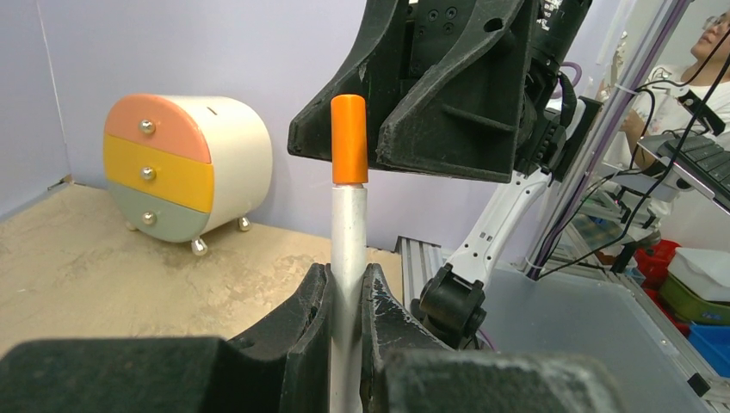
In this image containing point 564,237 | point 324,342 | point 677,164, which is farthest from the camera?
point 564,237

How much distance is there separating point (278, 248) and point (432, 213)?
33.4 cm

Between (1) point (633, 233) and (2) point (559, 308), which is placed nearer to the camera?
(2) point (559, 308)

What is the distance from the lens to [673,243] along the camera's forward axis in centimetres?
255.0

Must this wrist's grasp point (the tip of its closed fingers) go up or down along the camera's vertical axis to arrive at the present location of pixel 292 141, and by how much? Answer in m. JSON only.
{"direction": "up", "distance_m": 0.049}

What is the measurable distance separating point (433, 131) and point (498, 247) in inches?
16.02

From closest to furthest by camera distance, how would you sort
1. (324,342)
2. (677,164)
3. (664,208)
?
1. (324,342)
2. (677,164)
3. (664,208)

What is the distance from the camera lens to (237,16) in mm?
646

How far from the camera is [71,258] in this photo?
1.926 feet

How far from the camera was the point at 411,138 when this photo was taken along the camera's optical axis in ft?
0.40

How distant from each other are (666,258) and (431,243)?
2.23 metres

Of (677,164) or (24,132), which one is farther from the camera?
(24,132)

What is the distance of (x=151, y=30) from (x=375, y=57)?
0.69 metres

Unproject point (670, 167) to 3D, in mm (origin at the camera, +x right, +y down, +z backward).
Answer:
(420, -60, -513)

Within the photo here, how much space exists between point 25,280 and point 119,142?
0.24 meters

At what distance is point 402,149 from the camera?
11.9cm

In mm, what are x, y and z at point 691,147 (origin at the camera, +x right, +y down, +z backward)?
(484, -95, -552)

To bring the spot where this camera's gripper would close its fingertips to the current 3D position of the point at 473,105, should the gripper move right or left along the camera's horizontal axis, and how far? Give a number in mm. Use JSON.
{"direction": "right", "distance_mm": 51}

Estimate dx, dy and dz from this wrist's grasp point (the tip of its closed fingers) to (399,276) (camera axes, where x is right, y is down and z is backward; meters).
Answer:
(0.066, 0.108, -0.589)

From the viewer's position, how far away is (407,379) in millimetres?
32

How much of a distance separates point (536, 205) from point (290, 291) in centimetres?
53.5

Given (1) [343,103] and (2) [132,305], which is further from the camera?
(2) [132,305]

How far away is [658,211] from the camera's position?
4.006 feet

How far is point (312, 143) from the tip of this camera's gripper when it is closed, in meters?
0.05

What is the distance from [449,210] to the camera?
31.69 inches

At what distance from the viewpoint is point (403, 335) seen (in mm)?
78

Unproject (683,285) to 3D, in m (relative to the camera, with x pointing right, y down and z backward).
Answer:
(1.814, 0.434, -2.124)
